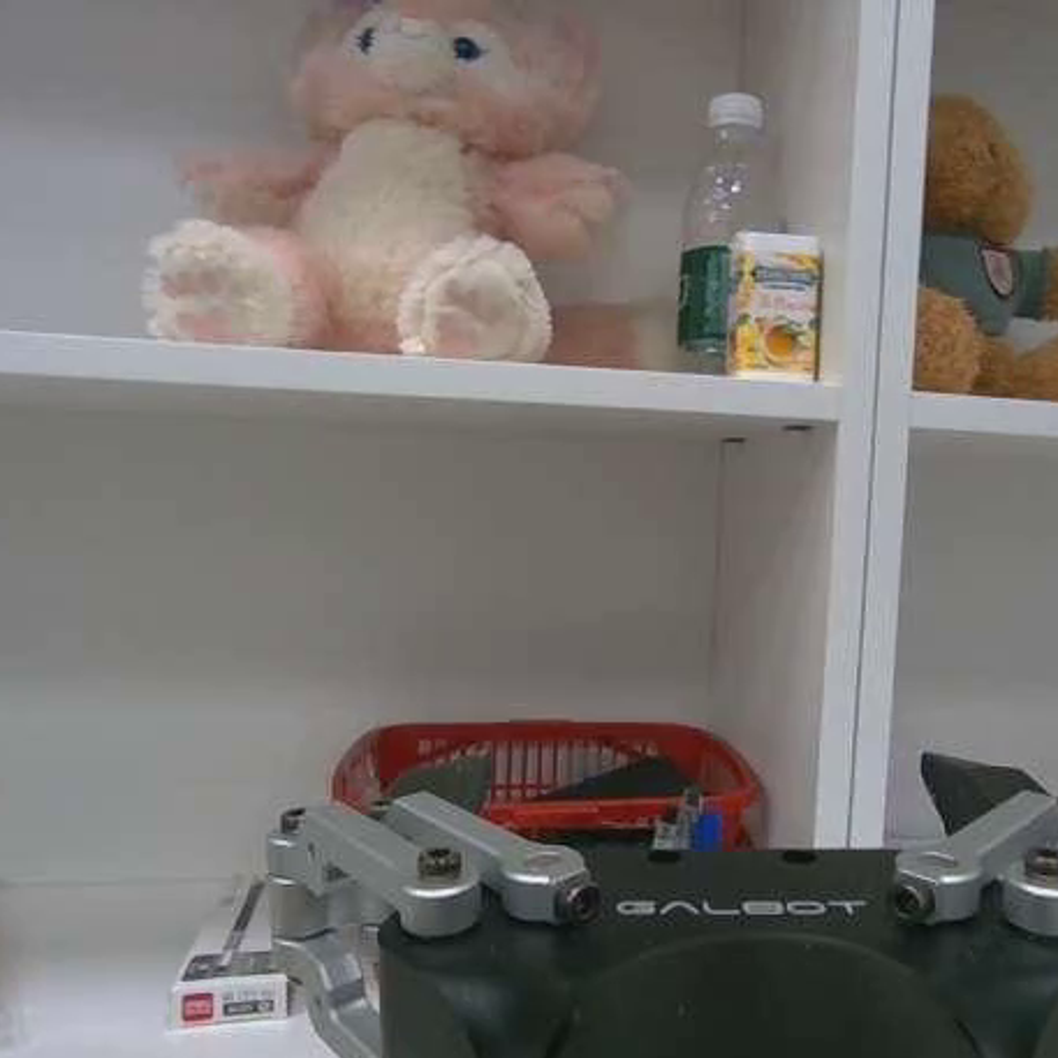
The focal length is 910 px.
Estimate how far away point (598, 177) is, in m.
0.518
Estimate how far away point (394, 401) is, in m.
0.439
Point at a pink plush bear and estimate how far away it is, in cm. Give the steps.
Location: (394, 237)
Edge pixels: (196, 161), (619, 188)
Apparent size = √((619 - 196)² + (188 - 161)²) = 424 px
True size ≈ 24.1 cm
Distance = focal length · true size / apparent size = 910 · 24.1 / 424 = 51.7 cm
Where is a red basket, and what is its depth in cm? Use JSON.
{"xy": [540, 758], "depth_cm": 66.8}
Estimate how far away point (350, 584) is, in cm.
64.3
